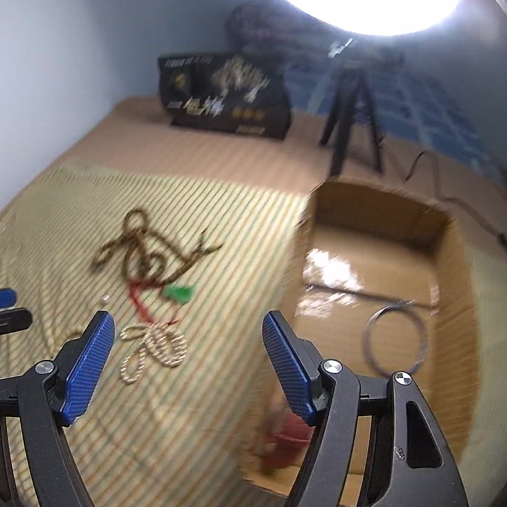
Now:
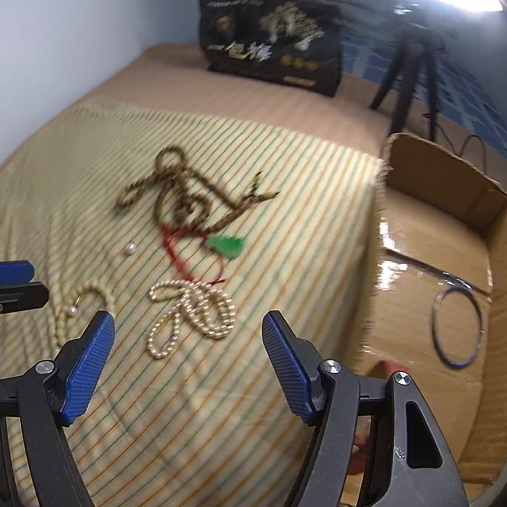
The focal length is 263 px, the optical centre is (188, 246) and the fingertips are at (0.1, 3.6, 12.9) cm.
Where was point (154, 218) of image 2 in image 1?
[122, 274]
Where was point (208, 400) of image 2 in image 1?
[169, 413]
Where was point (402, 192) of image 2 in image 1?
[338, 227]
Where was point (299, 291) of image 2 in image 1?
[237, 326]
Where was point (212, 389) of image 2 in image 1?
[171, 405]
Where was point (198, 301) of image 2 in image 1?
[157, 338]
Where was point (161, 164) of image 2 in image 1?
[128, 226]
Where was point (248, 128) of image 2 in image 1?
[201, 186]
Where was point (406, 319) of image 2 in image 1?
[336, 344]
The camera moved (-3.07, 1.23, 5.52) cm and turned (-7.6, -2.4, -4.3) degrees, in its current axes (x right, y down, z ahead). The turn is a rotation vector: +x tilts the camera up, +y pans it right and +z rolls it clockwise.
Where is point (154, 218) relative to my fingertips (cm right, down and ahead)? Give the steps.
Match in image 1: (122, 274)
Lens distortion: too large to triangulate
Depth ≈ 23.5 cm
Right of the camera = (x − centre x) × depth / focal length = (154 − 188) × 23.5 / 263 = -3.0 cm
Down from the camera = (y − centre y) × depth / focal length = (218 − 246) × 23.5 / 263 = -2.5 cm
From the fingertips = (right, down, depth) − fingertips = (-3.0, -2.5, 23.5) − (0.1, 3.6, 12.9) = (-3.1, -6.1, 10.6) cm
If I closed now, would that point be between the fingertips? no
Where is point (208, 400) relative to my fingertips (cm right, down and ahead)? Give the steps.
Match in image 1: (169, 413)
Lens distortion: too large to triangulate
Depth ≈ 14.8 cm
Right of the camera ≈ 1.3 cm
Down from the camera ≈ 10.0 cm
From the fingertips = (right, down, depth) − fingertips = (1.3, 10.0, 14.8) − (0.1, 3.6, 12.9) = (1.2, 6.4, 1.9) cm
If I closed now, would that point be between the fingertips? no
